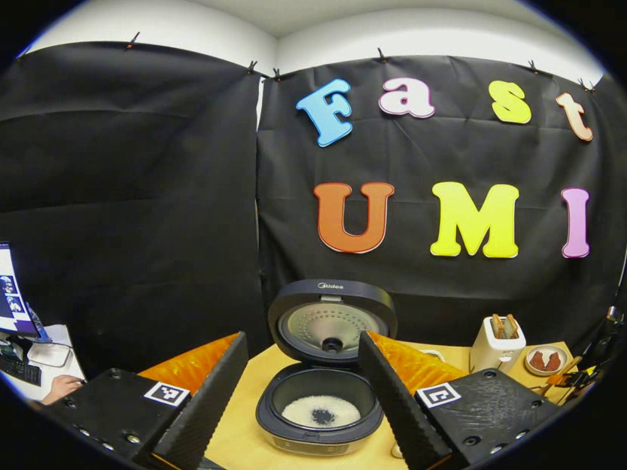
> Nearer to camera: the open rice cooker @ (x=322, y=410), or the surface at (x=146, y=307)?
the open rice cooker @ (x=322, y=410)
> At what distance from the camera does the surface at (x=277, y=136) appear?
980 millimeters
> When you look at this photo, can you tell me which of the two, the surface at (x=397, y=134) or the surface at (x=486, y=353), is positioned farther away from the camera that took it?
the surface at (x=397, y=134)
> Give me the difference in range between the surface at (x=167, y=272) and the surface at (x=278, y=303), the first being farther.
403 millimeters
> Give me the range from the camera to the surface at (x=280, y=265).
1033 millimeters
